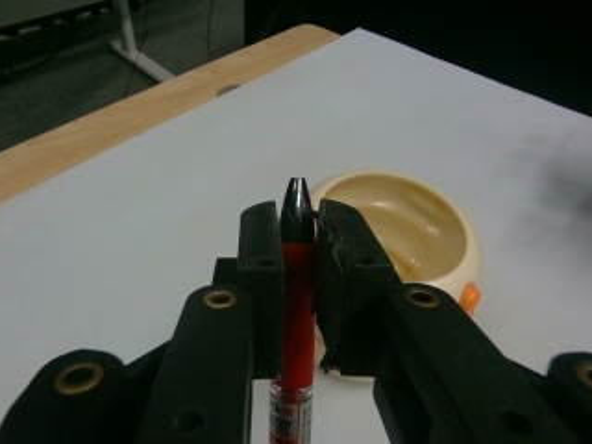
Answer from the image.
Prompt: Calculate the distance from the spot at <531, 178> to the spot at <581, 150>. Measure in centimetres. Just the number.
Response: 9.3

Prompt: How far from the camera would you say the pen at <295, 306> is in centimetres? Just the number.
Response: 10.3

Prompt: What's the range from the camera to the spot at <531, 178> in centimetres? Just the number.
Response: 42.2

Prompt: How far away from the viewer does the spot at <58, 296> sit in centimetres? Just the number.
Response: 27.0

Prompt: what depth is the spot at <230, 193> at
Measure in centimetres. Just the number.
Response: 35.8

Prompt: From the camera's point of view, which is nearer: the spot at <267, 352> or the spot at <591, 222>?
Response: spot at <267, 352>

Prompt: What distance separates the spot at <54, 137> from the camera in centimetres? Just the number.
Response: 41.3

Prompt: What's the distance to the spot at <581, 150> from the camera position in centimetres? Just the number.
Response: 46.4

